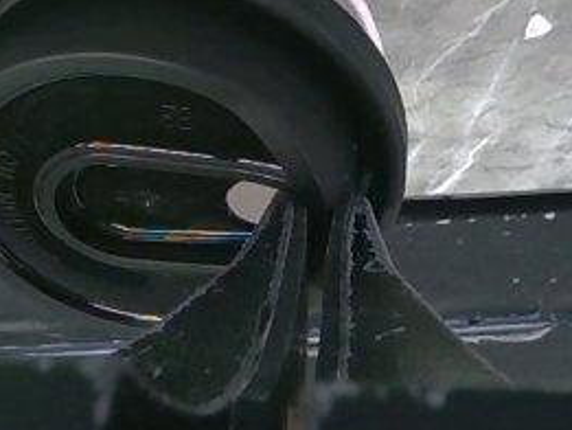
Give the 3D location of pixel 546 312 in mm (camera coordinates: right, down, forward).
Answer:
(112, 41, 366)

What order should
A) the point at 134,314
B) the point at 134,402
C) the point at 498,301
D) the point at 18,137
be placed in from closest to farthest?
the point at 134,402
the point at 18,137
the point at 134,314
the point at 498,301

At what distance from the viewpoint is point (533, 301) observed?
36.0 centimetres

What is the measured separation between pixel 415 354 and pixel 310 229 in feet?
0.168

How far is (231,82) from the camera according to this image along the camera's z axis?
12.5 cm

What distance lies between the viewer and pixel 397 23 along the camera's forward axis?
0.272m

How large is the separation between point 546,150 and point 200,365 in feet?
0.831

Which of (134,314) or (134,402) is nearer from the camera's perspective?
(134,402)

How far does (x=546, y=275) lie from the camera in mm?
350

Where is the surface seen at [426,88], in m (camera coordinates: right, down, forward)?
(0.048, -0.043, 0.290)

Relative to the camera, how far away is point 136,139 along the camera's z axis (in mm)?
142

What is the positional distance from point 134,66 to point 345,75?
0.034 meters

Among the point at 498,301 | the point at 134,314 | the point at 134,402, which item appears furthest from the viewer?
the point at 498,301

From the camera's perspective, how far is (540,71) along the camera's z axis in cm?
28.4

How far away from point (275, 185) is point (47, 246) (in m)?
0.050

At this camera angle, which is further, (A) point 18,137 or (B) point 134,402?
(A) point 18,137

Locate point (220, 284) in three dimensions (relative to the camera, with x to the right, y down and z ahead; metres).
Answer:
(-0.007, 0.008, 0.103)

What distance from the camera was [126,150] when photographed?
14.1 cm

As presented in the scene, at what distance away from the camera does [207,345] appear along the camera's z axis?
0.280 feet

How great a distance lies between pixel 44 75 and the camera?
0.128 m

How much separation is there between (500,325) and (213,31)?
272 mm

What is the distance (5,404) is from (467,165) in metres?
0.290
